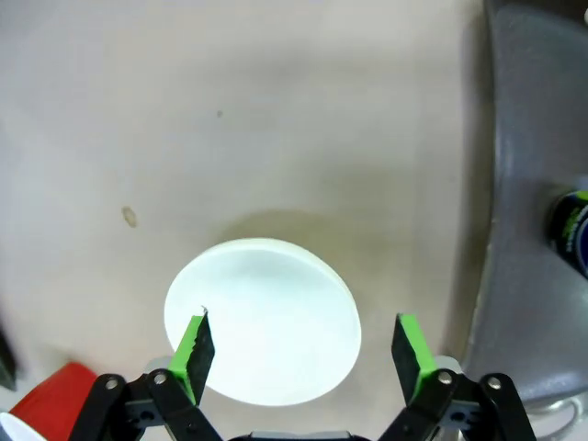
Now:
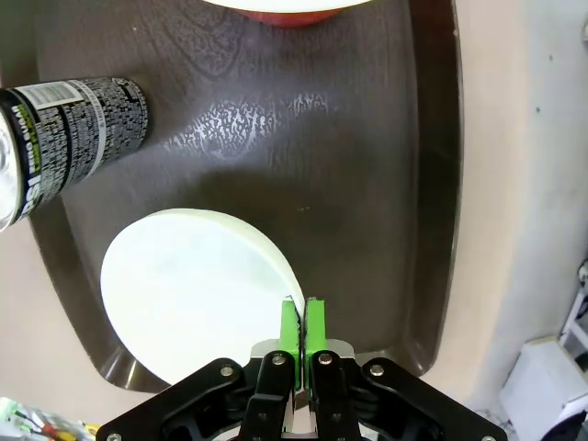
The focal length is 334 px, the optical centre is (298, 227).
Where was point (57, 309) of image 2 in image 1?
[391, 392]
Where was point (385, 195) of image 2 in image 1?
out of view
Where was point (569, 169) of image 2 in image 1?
out of view
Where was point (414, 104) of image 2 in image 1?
out of view
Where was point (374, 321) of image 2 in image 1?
out of view
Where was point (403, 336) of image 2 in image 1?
out of view
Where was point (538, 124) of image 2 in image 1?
out of view
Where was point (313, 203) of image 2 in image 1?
out of view
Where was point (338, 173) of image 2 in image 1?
out of view
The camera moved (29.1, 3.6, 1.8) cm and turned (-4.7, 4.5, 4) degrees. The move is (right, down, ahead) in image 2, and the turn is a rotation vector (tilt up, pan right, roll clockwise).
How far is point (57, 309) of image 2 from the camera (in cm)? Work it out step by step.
In image 1: (391, 392)
Lens distortion: too large to triangulate
Depth ≈ 24.7 cm
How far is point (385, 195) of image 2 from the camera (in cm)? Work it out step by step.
In image 1: out of view, so can't triangulate
Depth ≈ 20.3 cm
